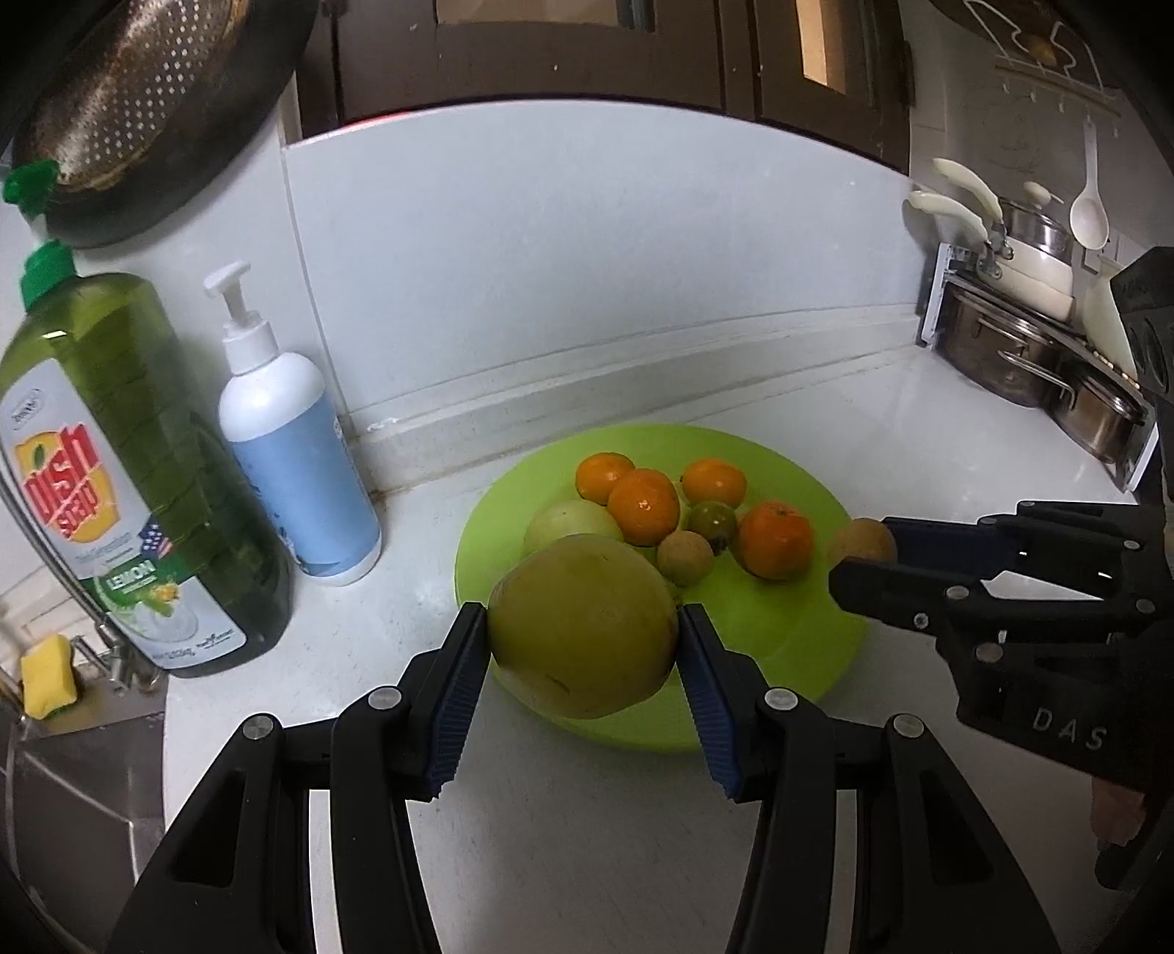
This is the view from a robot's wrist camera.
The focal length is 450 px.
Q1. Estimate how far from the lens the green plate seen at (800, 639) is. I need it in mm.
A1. 185

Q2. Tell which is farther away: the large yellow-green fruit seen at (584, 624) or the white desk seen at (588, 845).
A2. white desk

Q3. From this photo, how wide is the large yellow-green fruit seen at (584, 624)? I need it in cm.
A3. 4.3

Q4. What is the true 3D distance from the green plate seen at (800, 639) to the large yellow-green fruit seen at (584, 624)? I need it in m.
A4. 0.139

